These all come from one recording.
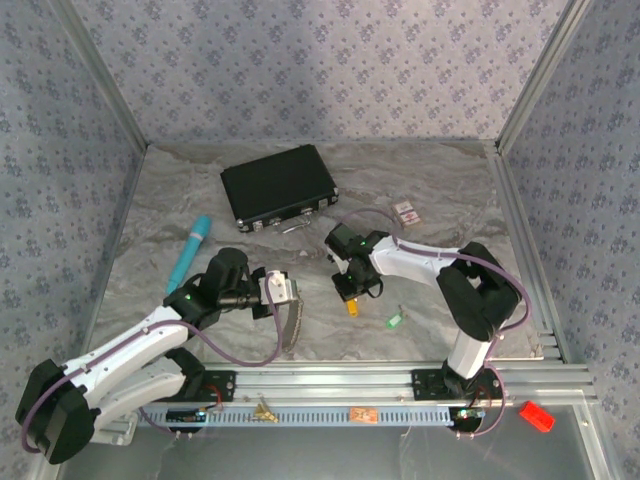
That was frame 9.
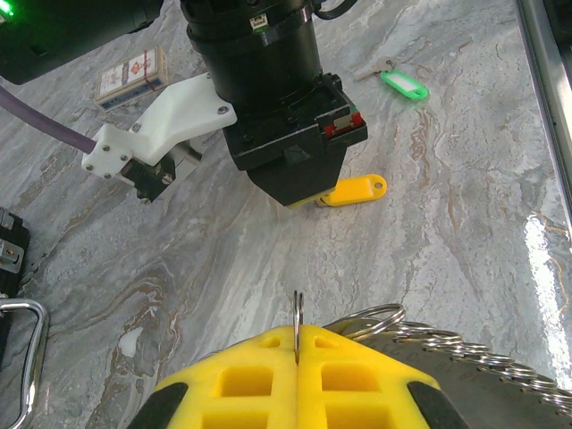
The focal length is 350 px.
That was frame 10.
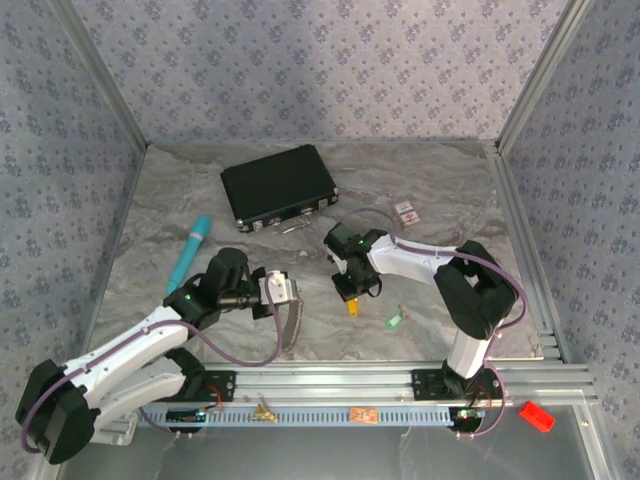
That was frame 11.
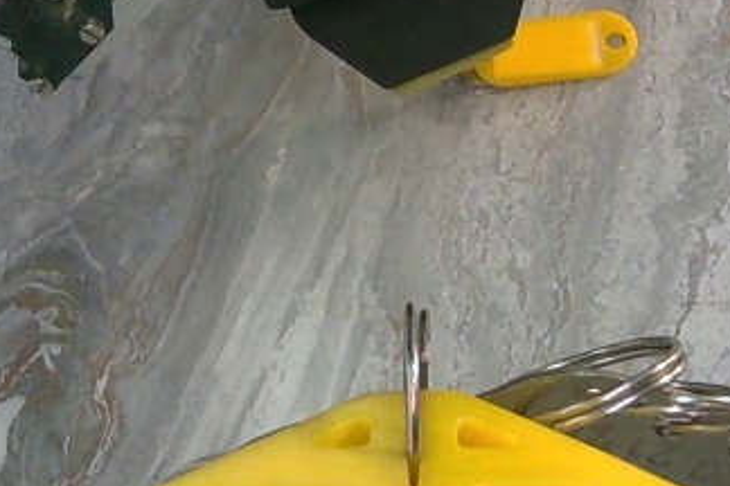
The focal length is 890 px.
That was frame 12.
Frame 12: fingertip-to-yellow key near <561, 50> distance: 179 mm.
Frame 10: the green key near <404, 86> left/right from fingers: Right 91 mm.
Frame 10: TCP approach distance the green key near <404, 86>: 242 mm.
